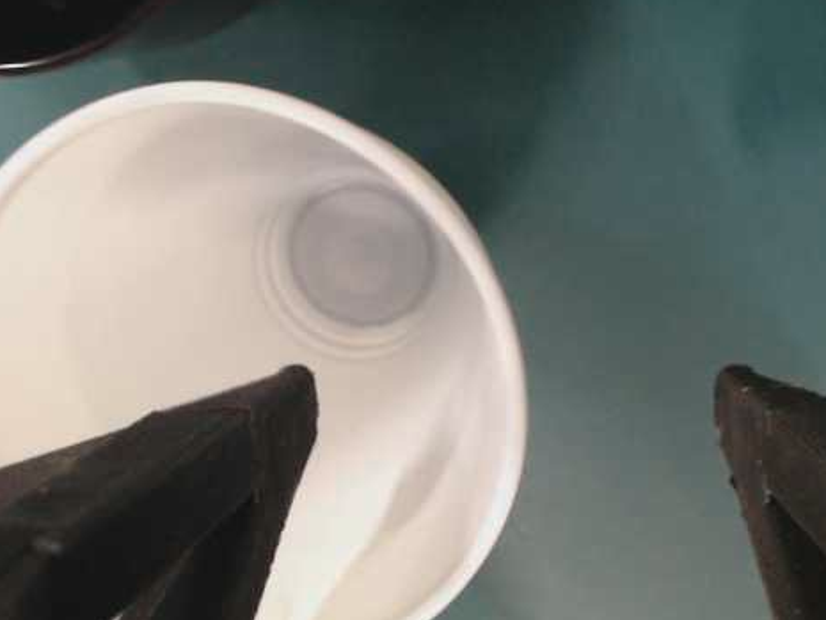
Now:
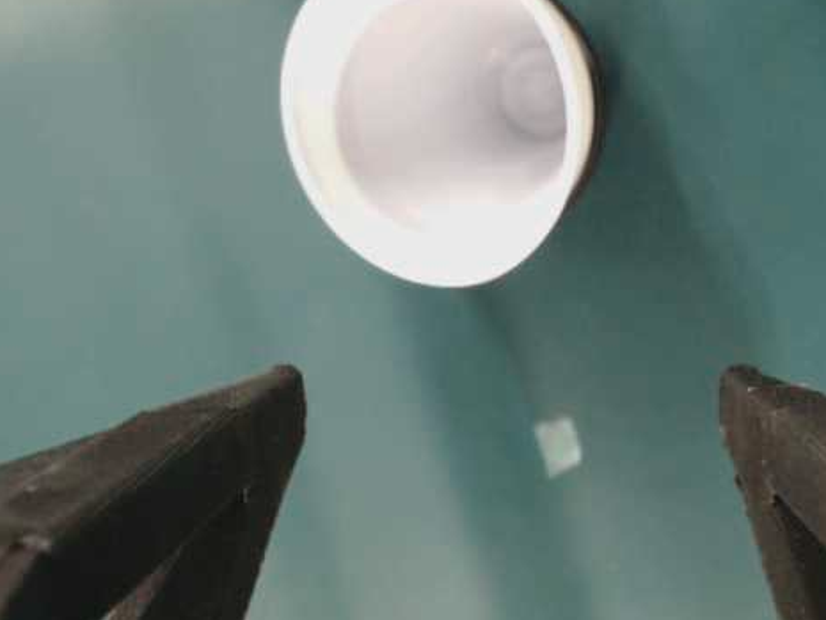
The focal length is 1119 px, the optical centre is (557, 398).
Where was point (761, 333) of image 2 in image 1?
[711, 102]
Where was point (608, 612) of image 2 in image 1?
[546, 594]
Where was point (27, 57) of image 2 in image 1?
out of view
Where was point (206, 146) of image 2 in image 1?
out of view
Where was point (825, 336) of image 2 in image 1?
out of view
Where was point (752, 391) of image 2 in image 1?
on the gripper
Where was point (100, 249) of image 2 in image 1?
out of view
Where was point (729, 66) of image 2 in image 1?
out of view
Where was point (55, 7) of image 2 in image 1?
out of view
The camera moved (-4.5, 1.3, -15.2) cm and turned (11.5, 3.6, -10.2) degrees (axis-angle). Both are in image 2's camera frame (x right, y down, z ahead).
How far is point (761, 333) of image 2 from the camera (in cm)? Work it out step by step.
Match in image 1: (711, 102)
Lens distortion: small
Corrected for the turn = (711, 102) rotated by (-11.5, -3.6, 10.2) degrees = (665, 358)
Shift in x = 665 - 761 = -96 px
Pixels from centre = 665 - 557 = 108 px
Depth = (focal length * move right - pixels from centre * move ahead) / shift = (1119 * (-4.5) - 108 * (-15.2)) / (-96) = (-5035.5 - (-1641.6)) / (-96) = -3393.9 / (-96) = 35.4 cm
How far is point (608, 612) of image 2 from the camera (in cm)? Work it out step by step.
Match in image 1: (546, 594)
Lens distortion: small
Corrected for the turn = (546, 594) rotated by (-11.5, -3.6, 10.2) degrees = (415, 825)
Shift in y = 825 - 612 = 213 px
Pixels from centre = 825 - 398 = 427 px
Depth = (focal length * move down - pixels from centre * move ahead) / shift = (1119 * 1.3 - 427 * (-15.2)) / 213 = (1454.7 - (-6490.4)) / 213 = 7945.1 / 213 = 37.3 cm
